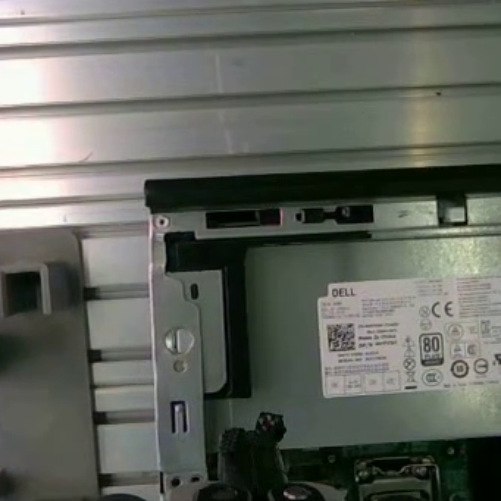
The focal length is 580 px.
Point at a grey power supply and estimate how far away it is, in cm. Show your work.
Position in the image: (404, 335)
Edge pixels: (376, 241), (388, 441)
Size in pixels = sqrt((388 - 376)**2 + (441 - 241)**2) = 200 px
Actual size ~ 7.4 cm
Depth = focal length * actual size / size in pixels = 580 * 7.4 / 200 = 21.5 cm
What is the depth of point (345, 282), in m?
0.216
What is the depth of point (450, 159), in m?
0.378
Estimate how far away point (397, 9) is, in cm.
38.0
